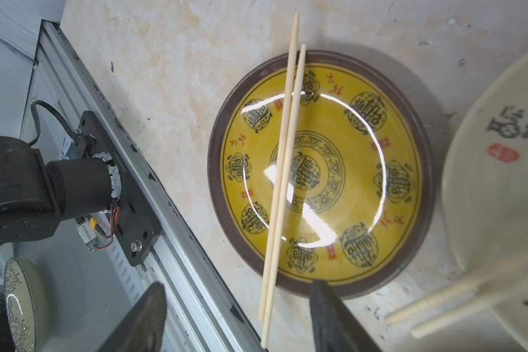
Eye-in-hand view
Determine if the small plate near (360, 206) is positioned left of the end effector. no
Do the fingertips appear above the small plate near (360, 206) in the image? no
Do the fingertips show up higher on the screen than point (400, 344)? yes
